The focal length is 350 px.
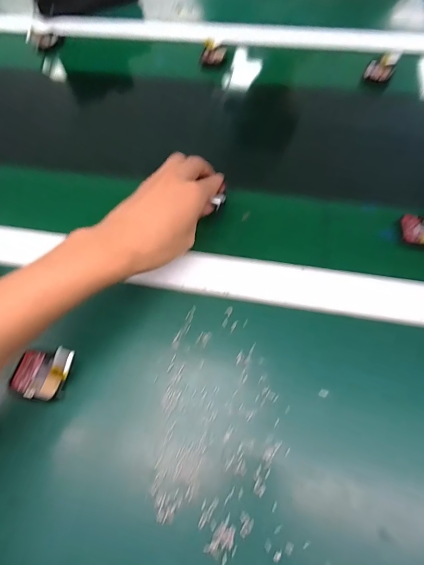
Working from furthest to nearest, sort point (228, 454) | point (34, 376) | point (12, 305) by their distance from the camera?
point (34, 376)
point (228, 454)
point (12, 305)

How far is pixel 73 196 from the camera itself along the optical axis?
1.689ft

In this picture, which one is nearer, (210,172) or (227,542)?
(227,542)

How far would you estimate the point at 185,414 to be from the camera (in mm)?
277

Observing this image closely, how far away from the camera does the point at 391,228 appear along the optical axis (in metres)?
0.367

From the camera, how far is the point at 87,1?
615mm

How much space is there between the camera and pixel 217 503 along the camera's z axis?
24.6cm

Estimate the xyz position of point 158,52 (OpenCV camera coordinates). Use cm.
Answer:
(-10.6, -45.8, 69.6)

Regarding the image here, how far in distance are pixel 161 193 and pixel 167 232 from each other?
1.26 inches

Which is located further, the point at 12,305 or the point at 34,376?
the point at 34,376

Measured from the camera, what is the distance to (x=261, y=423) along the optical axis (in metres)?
0.271

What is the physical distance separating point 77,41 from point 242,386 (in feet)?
2.061

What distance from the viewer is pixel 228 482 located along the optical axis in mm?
252

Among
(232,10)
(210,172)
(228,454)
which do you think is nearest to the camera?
(228,454)

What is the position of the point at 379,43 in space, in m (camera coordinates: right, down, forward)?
(0.247, -0.354, 0.518)

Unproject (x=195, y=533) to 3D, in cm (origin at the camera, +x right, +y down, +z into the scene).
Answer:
(-1.1, 17.1, 23.9)

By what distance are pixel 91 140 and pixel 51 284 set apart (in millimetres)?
507

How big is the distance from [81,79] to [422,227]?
0.674 meters

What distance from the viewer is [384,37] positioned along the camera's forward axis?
1.717ft

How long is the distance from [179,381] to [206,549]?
0.372 ft

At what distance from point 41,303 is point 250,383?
0.168 meters

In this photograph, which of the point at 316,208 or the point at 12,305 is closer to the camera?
the point at 12,305

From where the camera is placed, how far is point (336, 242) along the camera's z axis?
0.395 meters
